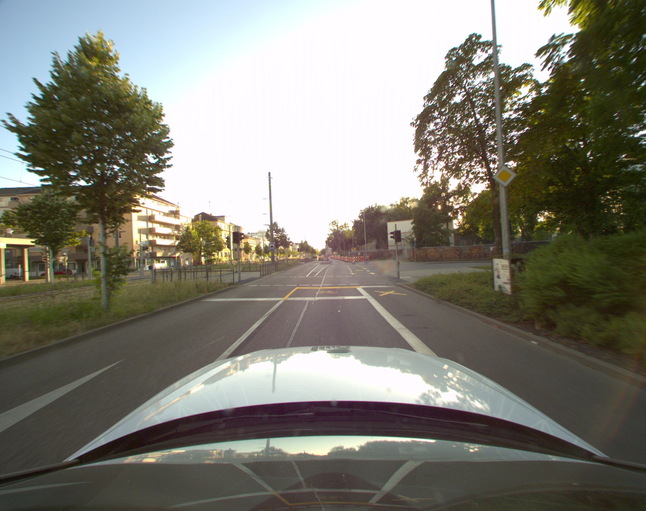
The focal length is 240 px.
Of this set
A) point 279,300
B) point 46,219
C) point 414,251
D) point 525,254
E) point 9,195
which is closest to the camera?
point 525,254

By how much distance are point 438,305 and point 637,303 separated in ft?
12.6

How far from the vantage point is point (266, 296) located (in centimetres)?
931

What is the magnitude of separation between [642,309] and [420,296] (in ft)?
17.9

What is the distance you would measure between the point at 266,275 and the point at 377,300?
1343cm

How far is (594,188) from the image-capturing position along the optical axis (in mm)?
13700

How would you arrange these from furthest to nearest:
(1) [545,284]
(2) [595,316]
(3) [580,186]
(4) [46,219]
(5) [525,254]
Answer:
(4) [46,219] > (3) [580,186] > (5) [525,254] > (1) [545,284] > (2) [595,316]

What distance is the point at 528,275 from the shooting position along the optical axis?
4.69 meters

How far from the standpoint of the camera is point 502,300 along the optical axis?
5.68 m

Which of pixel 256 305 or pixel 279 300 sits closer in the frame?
pixel 256 305

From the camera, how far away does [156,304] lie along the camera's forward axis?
24.2 ft

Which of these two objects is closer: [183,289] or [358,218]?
[183,289]

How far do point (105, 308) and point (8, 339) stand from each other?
2386 mm

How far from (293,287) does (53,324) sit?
8041 millimetres

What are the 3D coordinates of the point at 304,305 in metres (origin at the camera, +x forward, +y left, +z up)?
(7.54, 0.72, -1.58)

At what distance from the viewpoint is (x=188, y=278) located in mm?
10903

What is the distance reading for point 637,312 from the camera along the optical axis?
362cm

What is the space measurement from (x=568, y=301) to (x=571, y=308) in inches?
17.2

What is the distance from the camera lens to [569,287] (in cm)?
426

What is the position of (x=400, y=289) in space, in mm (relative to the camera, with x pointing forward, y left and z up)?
(10393, -3128, -1507)

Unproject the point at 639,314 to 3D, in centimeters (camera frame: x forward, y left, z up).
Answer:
(323, -417, -80)

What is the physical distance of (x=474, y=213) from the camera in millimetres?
9759

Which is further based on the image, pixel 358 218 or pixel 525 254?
pixel 358 218
